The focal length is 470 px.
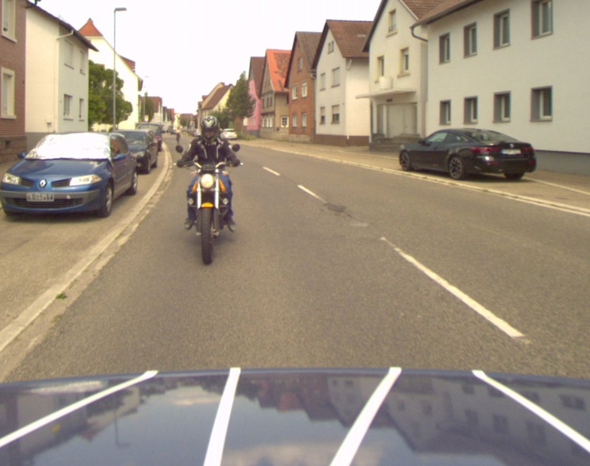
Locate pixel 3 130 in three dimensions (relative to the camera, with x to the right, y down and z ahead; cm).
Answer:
(-1060, -358, 1559)

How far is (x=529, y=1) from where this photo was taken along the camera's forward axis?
14.8m

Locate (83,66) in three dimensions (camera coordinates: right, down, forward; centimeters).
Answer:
(-1384, -1065, 2797)

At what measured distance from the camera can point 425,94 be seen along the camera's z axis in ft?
73.0

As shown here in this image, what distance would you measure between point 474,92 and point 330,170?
6.26 meters

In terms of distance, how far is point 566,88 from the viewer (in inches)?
547

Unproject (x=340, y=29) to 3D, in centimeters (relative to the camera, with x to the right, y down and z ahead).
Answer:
(327, -1494, 3334)

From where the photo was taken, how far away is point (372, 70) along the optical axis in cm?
2710

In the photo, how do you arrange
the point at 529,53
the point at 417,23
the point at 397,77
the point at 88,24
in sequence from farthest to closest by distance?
1. the point at 88,24
2. the point at 397,77
3. the point at 417,23
4. the point at 529,53

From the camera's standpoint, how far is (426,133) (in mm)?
22195

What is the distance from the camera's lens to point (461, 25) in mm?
18371

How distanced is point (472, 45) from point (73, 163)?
16173 millimetres

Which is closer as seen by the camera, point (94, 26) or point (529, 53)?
point (529, 53)

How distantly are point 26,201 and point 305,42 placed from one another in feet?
129

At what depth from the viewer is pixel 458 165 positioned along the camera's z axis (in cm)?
1321

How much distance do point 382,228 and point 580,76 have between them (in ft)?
30.6

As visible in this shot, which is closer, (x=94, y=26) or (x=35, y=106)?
(x=35, y=106)

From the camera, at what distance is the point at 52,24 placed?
2145cm

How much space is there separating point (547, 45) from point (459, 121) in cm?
523

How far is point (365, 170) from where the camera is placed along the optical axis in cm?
1764

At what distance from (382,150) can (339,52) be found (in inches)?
417

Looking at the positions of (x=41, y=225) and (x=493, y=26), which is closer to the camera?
(x=41, y=225)

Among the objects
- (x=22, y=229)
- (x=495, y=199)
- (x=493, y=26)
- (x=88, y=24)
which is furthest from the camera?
(x=88, y=24)
